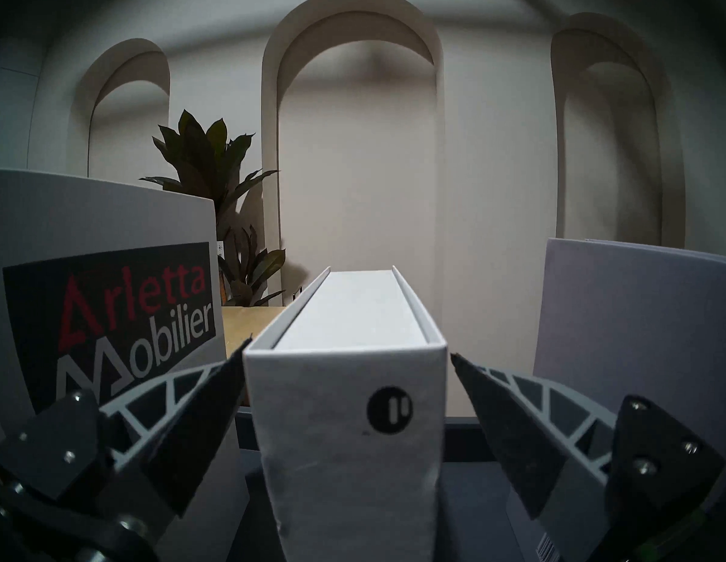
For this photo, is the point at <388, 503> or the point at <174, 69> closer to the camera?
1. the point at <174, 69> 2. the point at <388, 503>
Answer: 2.
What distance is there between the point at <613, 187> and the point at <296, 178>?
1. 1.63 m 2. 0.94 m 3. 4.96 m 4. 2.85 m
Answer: 1.
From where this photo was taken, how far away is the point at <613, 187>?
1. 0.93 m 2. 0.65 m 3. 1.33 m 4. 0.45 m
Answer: 3.
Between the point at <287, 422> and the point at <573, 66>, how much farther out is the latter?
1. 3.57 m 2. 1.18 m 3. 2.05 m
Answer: 2.
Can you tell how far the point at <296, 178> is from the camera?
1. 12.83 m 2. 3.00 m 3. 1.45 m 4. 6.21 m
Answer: 3.
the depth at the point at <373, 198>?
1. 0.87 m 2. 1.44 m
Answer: 2.
